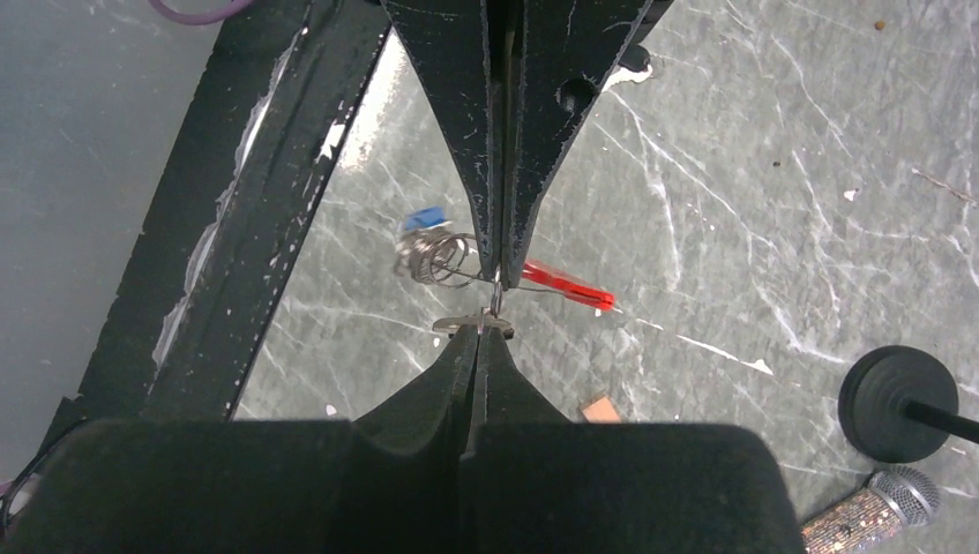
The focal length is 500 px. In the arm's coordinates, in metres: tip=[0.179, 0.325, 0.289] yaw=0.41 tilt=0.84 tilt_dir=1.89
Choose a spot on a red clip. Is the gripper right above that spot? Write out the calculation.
Red clip: pixel (580, 291)
Going straight down, the gripper lands at: (463, 285)
Error right in the picture: about 0.102 m
Error up in the picture: about -0.006 m
Picture right, in the arm's axes = (cos(yaw), sin(yaw)) = (cos(0.41), sin(0.41)) = (0.917, 0.399)
Picture up, in the arm's axes = (-sin(yaw), cos(yaw)) = (-0.399, 0.917)
Move = error right * picture right + error up * picture up = 0.102 * (0.917, 0.399) + (-0.006) * (-0.399, 0.917) = (0.096, 0.035) m
New position = tip + move = (0.179, 0.325) + (0.096, 0.035) = (0.275, 0.360) m
Length of the move = sqrt(0.096^2 + 0.035^2) = 0.102 m
Lined up (within 0.02 m)? 0.102 >= 0.02, so no
